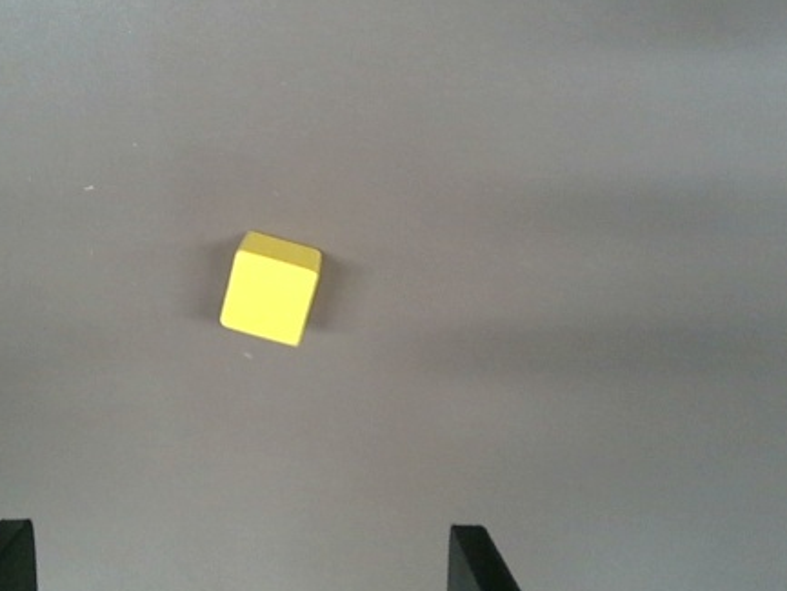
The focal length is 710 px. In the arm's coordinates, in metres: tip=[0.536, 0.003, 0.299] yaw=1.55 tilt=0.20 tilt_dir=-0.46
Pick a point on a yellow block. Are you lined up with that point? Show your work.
Yellow block: at (277, 273)
Where the gripper would land: (313, 241)
Gap right in the picture ≈ -0.020 m
Gap up in the picture ≈ -0.009 m
Picture right, in the arm's axes = (cos(yaw), sin(yaw)) = (cos(1.55), sin(1.55)) = (0.021, 1.000)
Picture up, in the arm's axes = (-sin(yaw), cos(yaw)) = (-1.000, 0.021)
Move = gap right × picture right + gap up × picture up = -0.020 × (0.021, 1.000) + (-0.009) × (-1.000, 0.021) = (0.009, -0.020) m
Target = tip + move = (0.536, 0.003) + (0.009, -0.020) = (0.545, -0.017) m
Distance to move = √(0.009² + (-0.020)²) = 0.022 m
Lined up (within 0.02 m)? 0.022 ≥ 0.02, so no
